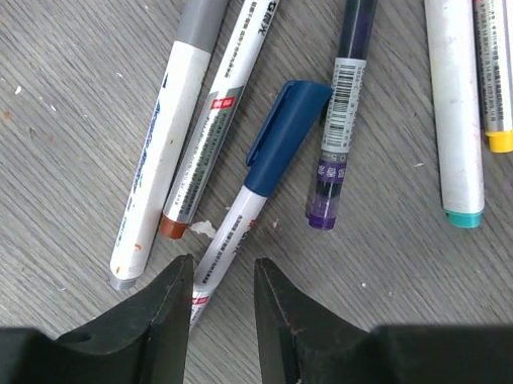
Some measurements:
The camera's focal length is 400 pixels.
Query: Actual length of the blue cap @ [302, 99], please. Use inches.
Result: Probably 1.6 inches.
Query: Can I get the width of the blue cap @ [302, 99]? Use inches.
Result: About 0.6 inches across.
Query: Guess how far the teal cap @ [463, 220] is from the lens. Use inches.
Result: Estimated at 5.5 inches.
